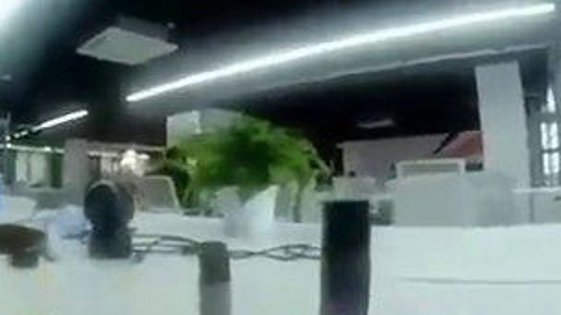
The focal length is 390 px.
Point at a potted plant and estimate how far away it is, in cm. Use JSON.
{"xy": [240, 163], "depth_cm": 94.6}
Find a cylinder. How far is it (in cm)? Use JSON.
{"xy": [346, 214], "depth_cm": 23.1}
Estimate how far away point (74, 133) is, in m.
5.192
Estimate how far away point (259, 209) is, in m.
0.995
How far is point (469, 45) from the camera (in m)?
4.027
